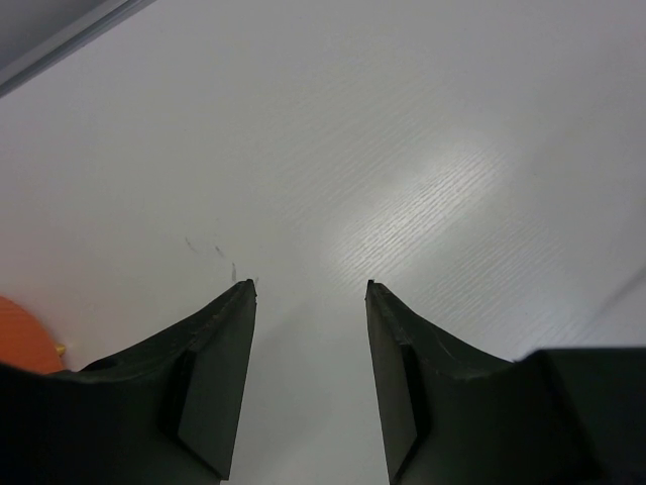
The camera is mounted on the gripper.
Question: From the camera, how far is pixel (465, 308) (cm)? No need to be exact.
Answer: 30

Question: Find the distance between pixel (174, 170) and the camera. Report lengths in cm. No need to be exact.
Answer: 30

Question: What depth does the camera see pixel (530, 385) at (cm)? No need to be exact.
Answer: 4

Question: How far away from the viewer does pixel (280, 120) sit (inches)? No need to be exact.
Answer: 12

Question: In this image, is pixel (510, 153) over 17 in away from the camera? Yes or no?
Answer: no

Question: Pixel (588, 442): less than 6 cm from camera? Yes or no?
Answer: yes

